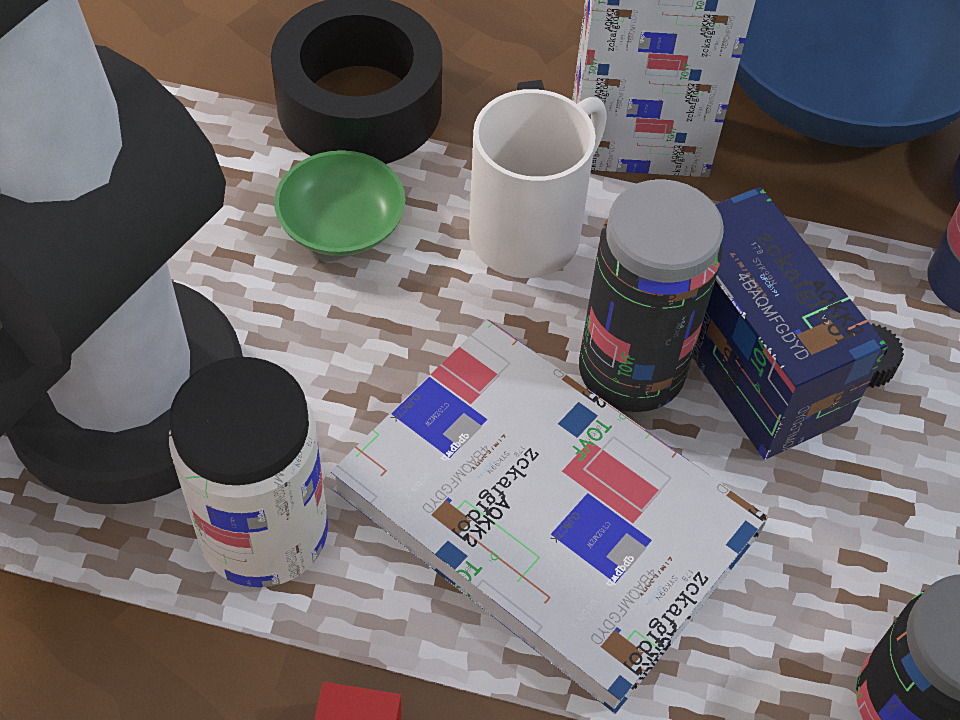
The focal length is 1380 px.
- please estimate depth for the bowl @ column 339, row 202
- 905 mm
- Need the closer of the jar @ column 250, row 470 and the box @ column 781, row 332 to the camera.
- the jar
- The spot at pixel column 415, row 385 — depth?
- 834 mm
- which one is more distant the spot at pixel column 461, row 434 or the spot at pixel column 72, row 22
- the spot at pixel column 461, row 434
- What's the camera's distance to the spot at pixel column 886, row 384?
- 847 mm
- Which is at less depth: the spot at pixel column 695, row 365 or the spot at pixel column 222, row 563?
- the spot at pixel column 222, row 563
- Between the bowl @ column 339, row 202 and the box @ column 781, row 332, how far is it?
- 309 mm
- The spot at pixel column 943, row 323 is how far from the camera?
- 874 mm
